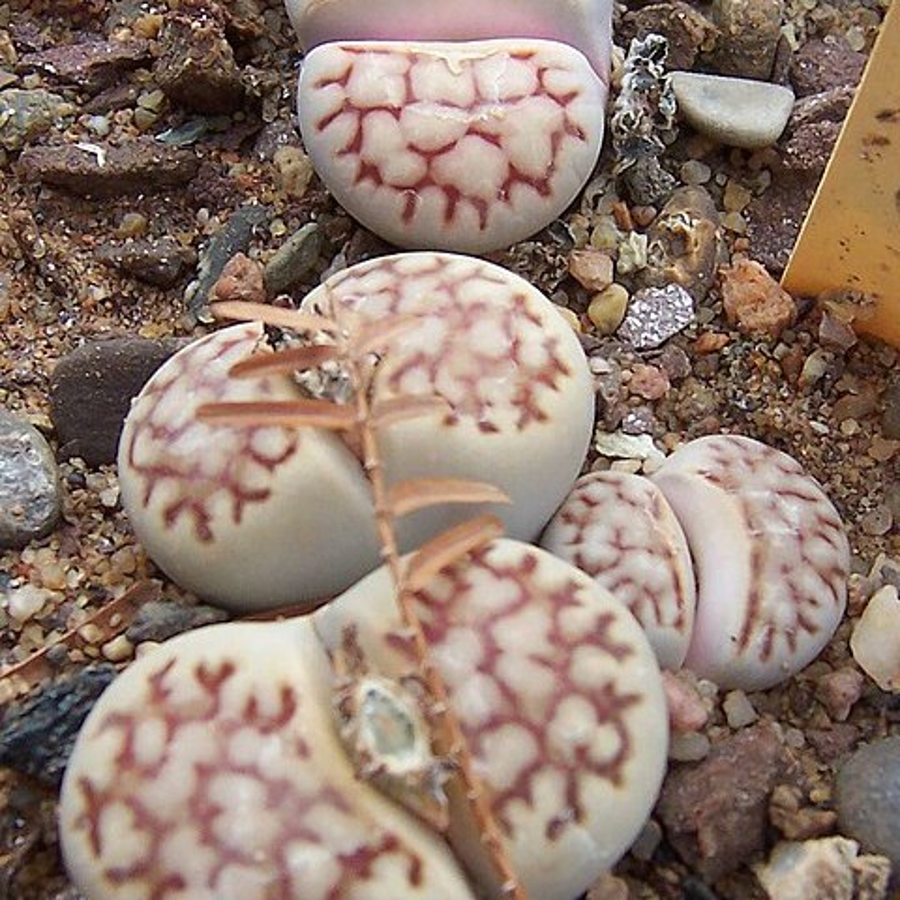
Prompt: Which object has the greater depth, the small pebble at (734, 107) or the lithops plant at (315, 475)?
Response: the small pebble

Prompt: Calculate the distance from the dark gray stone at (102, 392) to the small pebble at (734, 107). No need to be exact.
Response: around 5 cm

